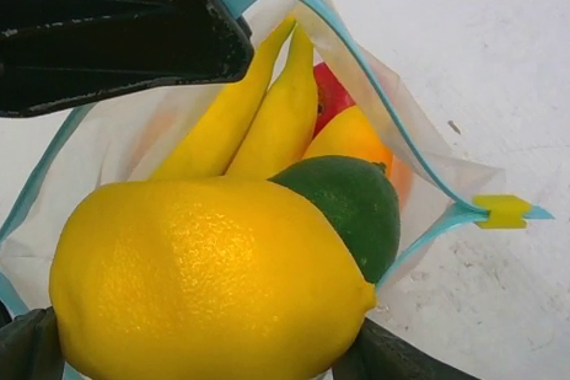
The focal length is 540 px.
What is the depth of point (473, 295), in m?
0.343
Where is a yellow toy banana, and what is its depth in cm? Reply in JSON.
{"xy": [199, 159], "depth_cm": 27.1}
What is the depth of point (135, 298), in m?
0.114
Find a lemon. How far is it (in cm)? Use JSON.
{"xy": [214, 295], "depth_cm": 11.1}
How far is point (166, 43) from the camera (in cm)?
14.3
